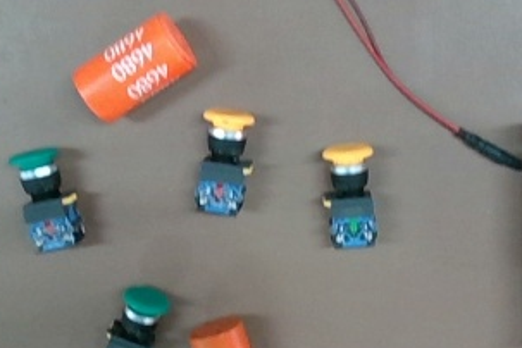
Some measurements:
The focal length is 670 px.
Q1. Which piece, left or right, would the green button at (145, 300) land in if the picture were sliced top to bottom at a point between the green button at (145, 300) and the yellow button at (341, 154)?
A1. Left.

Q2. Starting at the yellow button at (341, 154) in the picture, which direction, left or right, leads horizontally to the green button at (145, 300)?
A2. Left.

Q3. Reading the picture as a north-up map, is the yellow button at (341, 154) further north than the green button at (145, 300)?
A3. Yes.

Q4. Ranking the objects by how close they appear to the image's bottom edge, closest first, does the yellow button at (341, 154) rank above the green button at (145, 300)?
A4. No.

